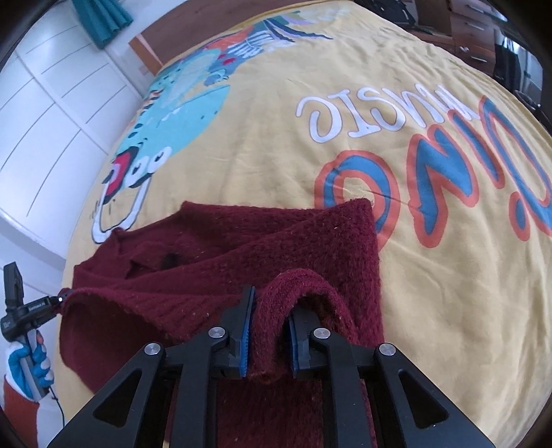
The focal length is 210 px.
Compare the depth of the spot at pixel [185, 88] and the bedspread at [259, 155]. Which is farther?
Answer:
The spot at pixel [185, 88]
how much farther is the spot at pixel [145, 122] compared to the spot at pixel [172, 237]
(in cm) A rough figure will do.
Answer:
38 centimetres
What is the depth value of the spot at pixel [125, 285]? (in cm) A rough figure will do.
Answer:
21 centimetres
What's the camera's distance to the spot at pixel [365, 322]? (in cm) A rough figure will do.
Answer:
12 centimetres
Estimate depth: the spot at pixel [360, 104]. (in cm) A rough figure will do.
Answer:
24 centimetres
